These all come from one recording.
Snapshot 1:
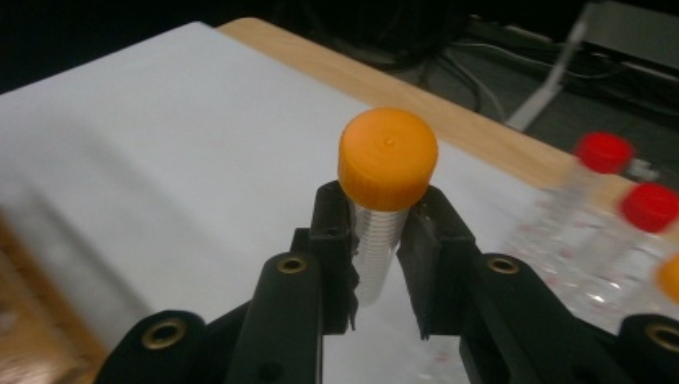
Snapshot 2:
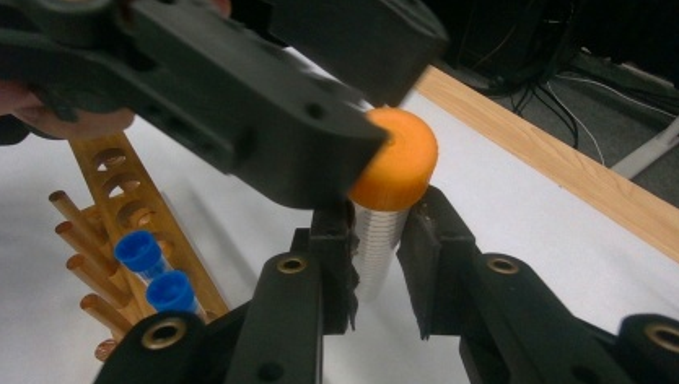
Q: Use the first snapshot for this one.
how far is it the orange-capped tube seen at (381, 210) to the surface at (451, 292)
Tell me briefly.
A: They're about 0.026 m apart.
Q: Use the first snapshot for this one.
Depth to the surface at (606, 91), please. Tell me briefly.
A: 1.543 m from the camera.
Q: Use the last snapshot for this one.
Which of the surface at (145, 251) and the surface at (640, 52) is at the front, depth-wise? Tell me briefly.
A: The surface at (145, 251) is in front.
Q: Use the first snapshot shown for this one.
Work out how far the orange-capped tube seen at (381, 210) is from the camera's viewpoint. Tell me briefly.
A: Looks like 0.066 m.
